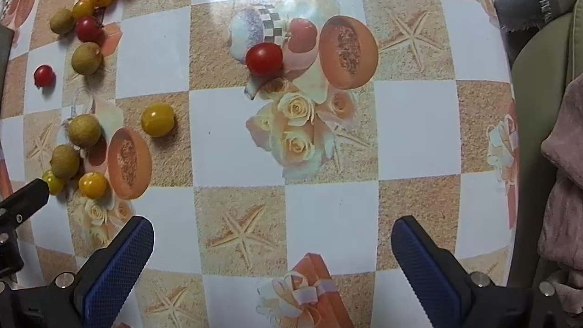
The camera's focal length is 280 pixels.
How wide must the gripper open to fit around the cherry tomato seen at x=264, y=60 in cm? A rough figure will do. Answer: ~2 centimetres.
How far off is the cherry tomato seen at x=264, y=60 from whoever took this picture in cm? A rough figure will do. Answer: ~17 centimetres.
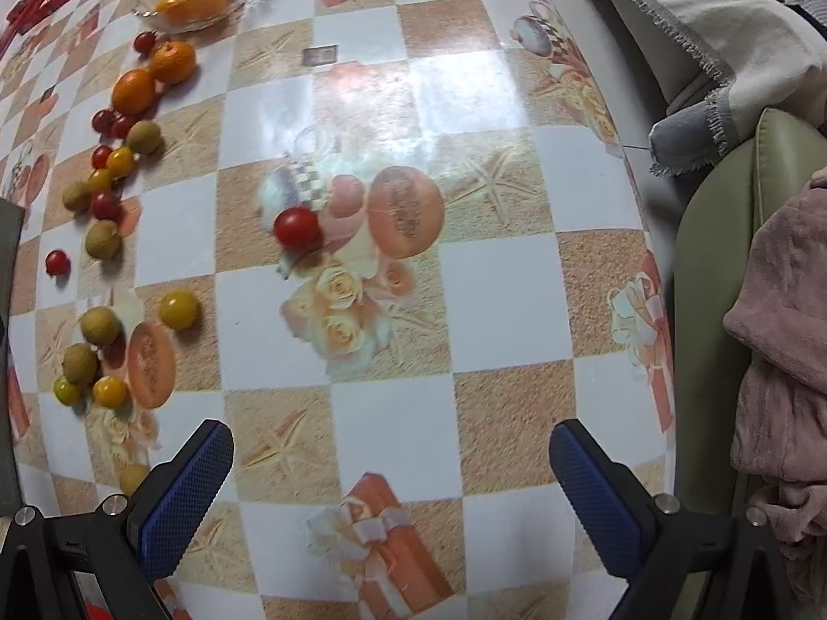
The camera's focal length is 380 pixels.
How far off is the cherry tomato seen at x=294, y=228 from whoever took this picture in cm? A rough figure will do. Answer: ~18 centimetres.
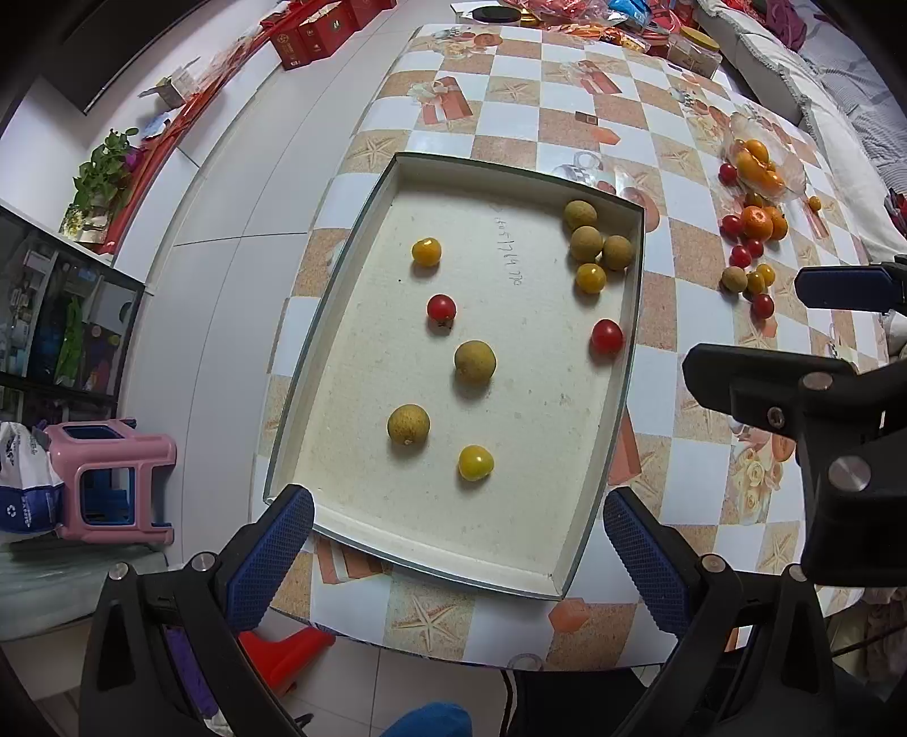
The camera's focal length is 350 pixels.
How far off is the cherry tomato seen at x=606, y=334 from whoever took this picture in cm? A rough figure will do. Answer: ~22 centimetres.
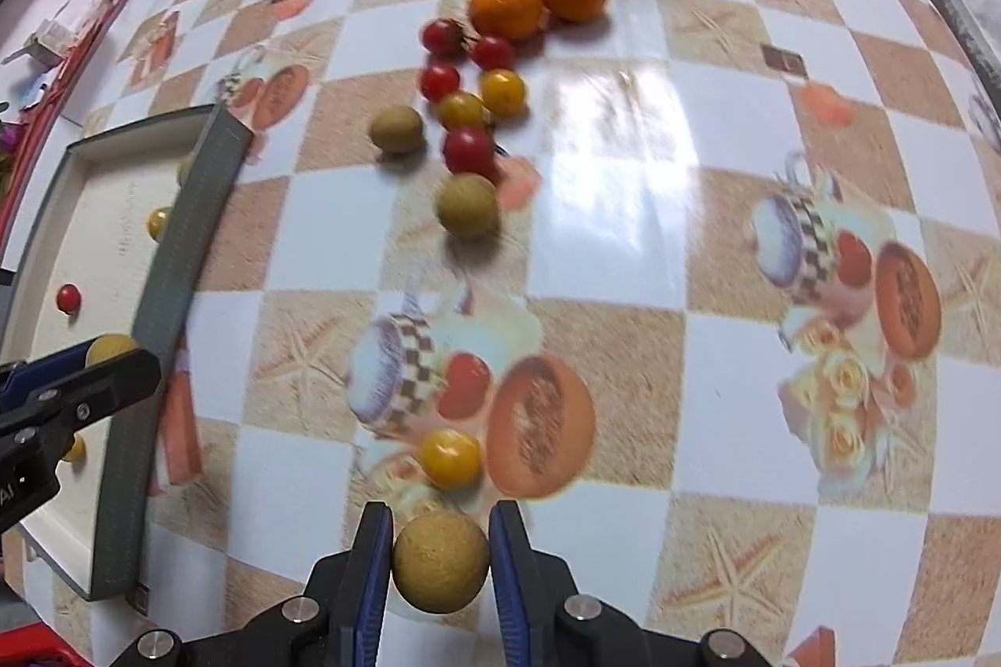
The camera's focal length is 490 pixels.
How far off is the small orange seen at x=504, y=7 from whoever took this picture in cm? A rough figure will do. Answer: ~17 centimetres.
